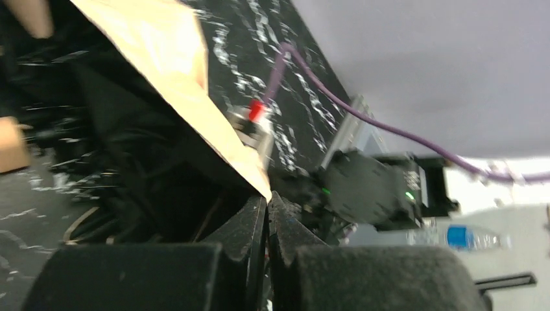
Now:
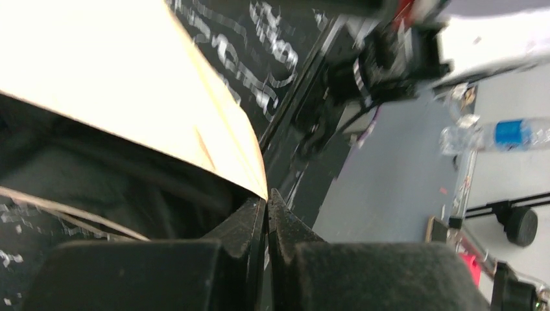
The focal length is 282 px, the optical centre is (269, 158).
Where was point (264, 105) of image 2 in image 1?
hidden
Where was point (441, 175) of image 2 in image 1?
hidden
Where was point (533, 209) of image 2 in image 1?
[487, 292]
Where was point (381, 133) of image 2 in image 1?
[361, 230]
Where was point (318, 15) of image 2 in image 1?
[320, 142]
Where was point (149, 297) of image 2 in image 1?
on the gripper
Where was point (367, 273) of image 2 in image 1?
on the gripper
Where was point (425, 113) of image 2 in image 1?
hidden
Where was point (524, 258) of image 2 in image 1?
out of view
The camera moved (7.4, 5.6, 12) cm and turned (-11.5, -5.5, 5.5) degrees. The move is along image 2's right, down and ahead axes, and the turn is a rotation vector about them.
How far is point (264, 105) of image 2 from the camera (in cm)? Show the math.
In image 1: hidden, so can't triangulate
Depth ≈ 34.1 cm
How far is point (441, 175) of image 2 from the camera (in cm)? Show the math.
In image 1: hidden, so can't triangulate
Depth ≈ 62.4 cm
